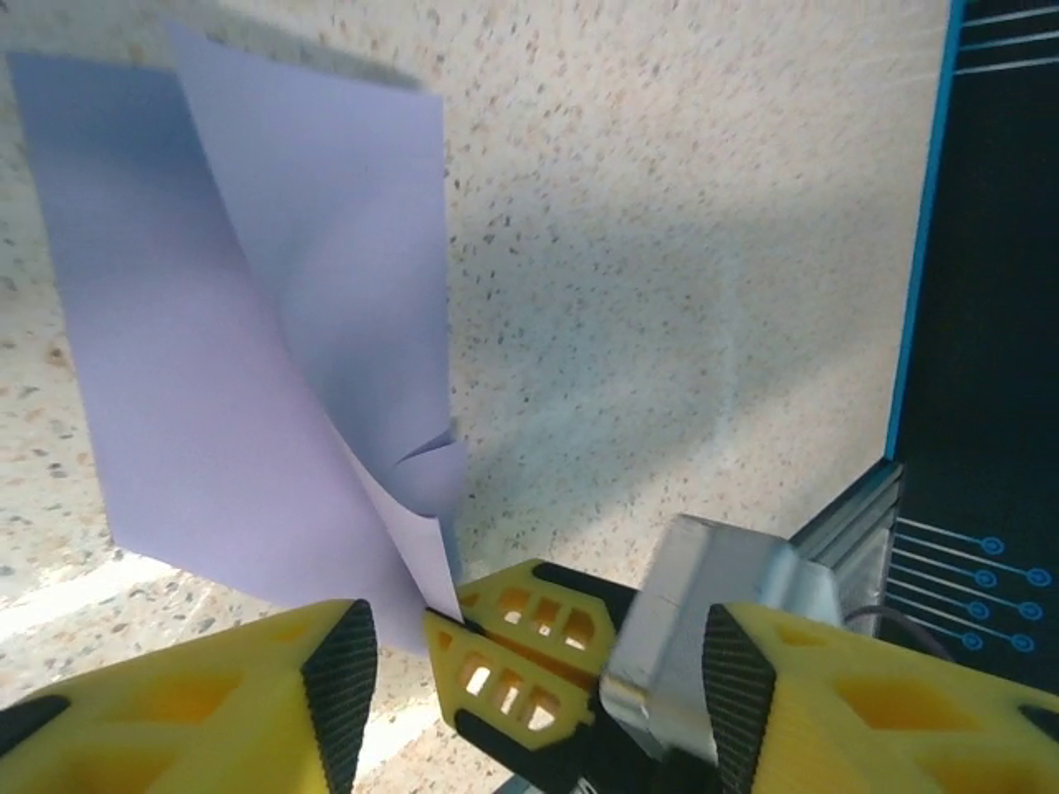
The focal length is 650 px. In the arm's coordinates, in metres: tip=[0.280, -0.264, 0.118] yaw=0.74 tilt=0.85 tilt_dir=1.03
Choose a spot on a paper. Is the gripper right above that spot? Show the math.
Paper: at (225, 354)
Where the gripper would land: (231, 456)
Error right in the picture: about 0.002 m
Error up in the picture: about 0.027 m
Picture right, in the arm's axes = (cos(yaw), sin(yaw)) = (cos(0.74), sin(0.74)) = (0.738, 0.674)
Picture up, in the arm's axes = (-sin(yaw), cos(yaw)) = (-0.674, 0.738)
Move = error right * picture right + error up * picture up = 0.002 * (0.738, 0.674) + 0.027 * (-0.674, 0.738) = (-0.017, 0.021) m
Target = tip + move = (0.280, -0.264) + (-0.017, 0.021) = (0.263, -0.243) m
Distance to move = sqrt((-0.017)^2 + 0.021^2) = 0.027 m
Lined up (within 0.02 m)? 0.027 >= 0.02, so no
